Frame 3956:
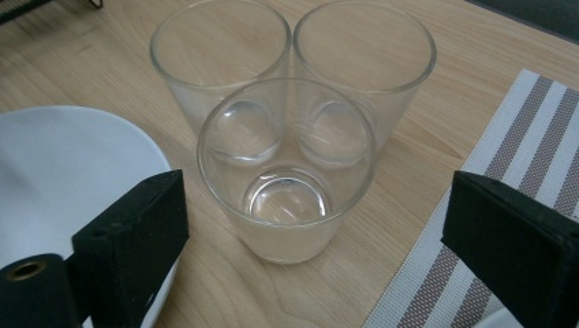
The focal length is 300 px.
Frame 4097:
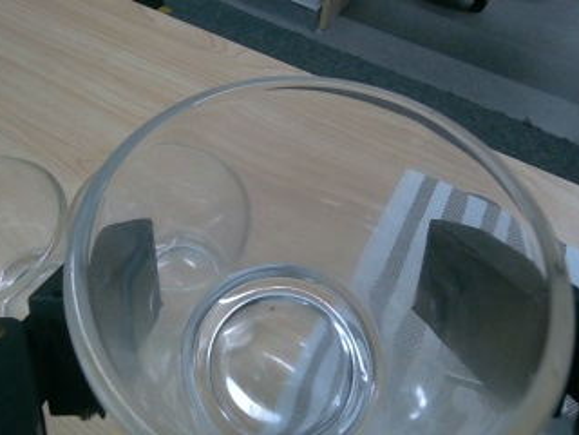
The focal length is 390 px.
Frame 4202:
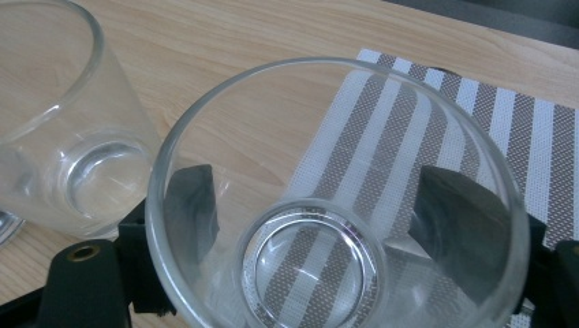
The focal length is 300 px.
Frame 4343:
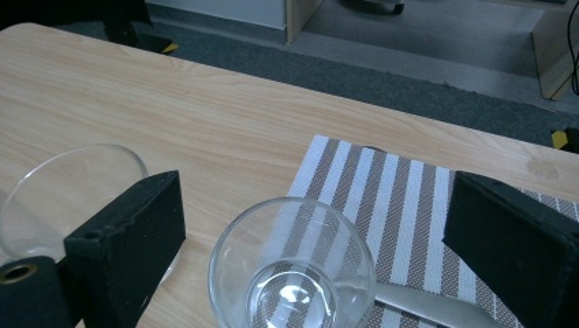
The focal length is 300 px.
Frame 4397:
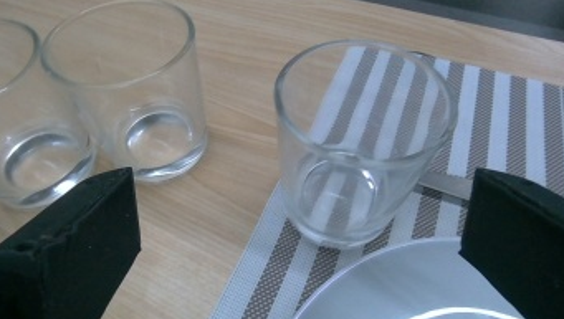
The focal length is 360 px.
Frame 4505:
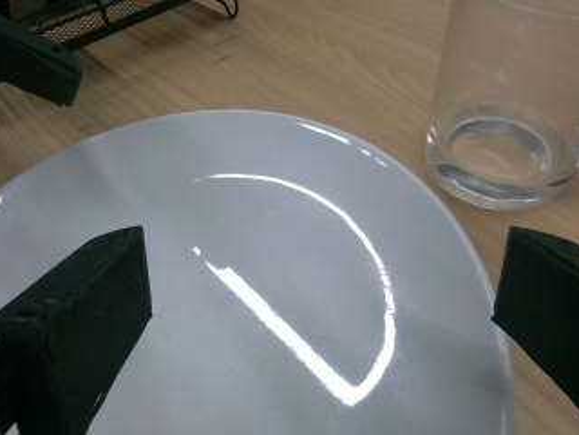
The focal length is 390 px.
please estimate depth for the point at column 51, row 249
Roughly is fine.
16 cm.
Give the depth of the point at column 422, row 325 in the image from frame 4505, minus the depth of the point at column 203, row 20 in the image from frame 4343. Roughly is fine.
-144 cm.
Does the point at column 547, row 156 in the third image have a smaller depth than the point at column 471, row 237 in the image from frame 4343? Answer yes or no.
No.
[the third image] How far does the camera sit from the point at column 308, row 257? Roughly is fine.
13 cm.
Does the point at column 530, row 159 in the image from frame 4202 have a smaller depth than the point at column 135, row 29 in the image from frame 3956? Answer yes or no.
Yes.
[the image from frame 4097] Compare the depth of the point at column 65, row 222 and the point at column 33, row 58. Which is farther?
The point at column 33, row 58.
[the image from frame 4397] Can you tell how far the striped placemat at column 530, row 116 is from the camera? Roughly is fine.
26 cm.
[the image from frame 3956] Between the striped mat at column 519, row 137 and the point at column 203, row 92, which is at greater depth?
The striped mat at column 519, row 137.
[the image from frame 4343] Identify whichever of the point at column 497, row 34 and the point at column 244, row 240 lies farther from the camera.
The point at column 497, row 34.
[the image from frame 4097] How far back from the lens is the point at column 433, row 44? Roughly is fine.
147 cm.
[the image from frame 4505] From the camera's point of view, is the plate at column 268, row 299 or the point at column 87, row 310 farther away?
The plate at column 268, row 299.
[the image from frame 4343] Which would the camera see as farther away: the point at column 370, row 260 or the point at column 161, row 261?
The point at column 370, row 260.
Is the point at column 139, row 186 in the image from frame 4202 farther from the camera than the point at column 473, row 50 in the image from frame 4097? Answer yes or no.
No.
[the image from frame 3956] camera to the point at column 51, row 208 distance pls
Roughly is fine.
19 cm.
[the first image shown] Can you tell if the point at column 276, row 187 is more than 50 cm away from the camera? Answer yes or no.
No.
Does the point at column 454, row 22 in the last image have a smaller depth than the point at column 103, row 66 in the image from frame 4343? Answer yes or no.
Yes.
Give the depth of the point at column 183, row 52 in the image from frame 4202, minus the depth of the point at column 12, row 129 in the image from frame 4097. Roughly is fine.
-6 cm.
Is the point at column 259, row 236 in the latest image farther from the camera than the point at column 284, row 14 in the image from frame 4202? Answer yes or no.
No.
